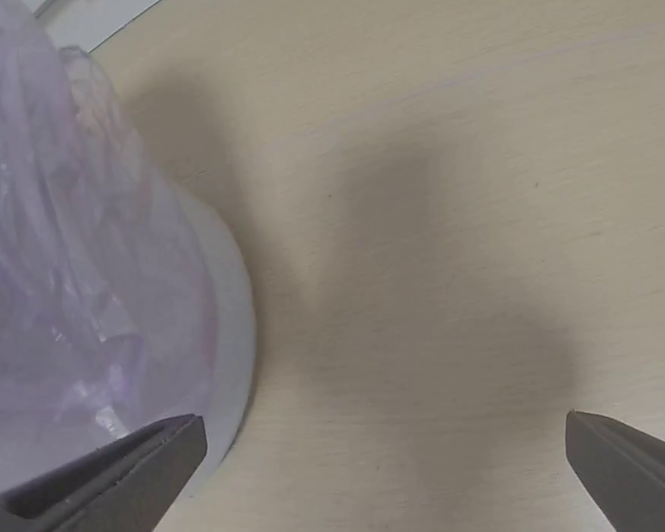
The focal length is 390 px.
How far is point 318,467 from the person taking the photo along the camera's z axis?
0.542 feet

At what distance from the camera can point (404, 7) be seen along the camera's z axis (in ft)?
0.669

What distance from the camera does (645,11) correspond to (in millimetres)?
136

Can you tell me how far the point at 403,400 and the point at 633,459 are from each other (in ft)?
0.331

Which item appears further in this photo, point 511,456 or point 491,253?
point 491,253

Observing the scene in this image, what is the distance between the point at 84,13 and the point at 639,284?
0.535 meters

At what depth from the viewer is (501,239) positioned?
0.498 ft

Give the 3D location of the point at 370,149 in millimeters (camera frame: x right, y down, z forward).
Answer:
(19, -58, 191)

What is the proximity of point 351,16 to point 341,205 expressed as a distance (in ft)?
0.432

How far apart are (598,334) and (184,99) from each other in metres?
0.301

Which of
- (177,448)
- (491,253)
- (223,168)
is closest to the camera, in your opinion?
(177,448)

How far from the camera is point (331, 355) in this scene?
0.574 feet

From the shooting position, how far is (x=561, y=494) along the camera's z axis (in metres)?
0.118

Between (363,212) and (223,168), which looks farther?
(223,168)

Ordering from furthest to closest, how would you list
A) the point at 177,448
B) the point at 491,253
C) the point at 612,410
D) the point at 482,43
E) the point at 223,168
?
the point at 223,168, the point at 482,43, the point at 491,253, the point at 612,410, the point at 177,448

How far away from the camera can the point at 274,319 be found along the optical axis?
0.633 feet

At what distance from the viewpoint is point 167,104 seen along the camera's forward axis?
287mm

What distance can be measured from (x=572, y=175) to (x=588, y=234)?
2.7cm

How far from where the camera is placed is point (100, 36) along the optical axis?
0.384 metres

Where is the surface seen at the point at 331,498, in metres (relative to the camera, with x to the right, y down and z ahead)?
(-0.002, 0.100, 0.158)

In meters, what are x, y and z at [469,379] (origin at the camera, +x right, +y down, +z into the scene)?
(0.052, 0.045, 0.145)

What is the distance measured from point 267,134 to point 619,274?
19.6 cm

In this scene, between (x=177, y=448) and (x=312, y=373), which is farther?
(x=312, y=373)
